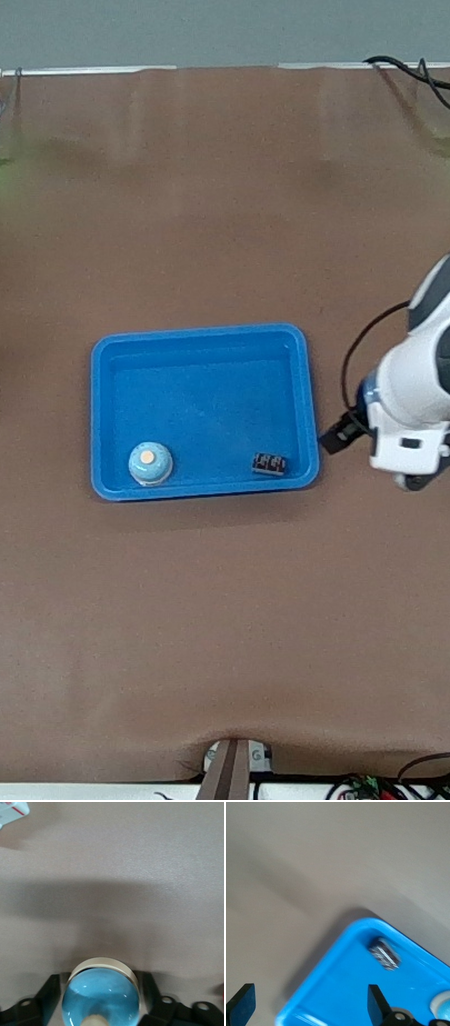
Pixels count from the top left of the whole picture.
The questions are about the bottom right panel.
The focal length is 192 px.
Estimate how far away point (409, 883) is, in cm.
26.3
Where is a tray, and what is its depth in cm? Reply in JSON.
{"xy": [311, 999], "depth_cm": 33.4}
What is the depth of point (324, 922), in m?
0.287
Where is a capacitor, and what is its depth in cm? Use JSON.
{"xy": [385, 953], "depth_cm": 27.0}
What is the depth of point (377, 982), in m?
0.319
